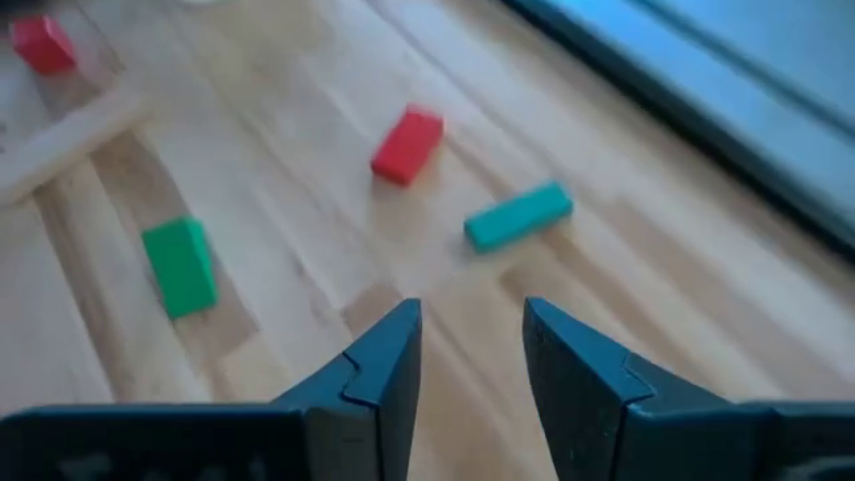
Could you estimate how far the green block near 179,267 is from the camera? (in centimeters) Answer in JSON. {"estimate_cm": 27.8}
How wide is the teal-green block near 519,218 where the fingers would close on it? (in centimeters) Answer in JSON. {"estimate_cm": 2.7}
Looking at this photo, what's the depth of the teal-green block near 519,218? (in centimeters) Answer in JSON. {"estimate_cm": 29.0}
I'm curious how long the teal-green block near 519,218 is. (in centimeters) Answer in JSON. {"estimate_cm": 7.6}
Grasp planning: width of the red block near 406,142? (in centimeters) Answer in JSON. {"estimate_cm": 3.5}
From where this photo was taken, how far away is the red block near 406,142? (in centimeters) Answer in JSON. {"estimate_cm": 31.9}
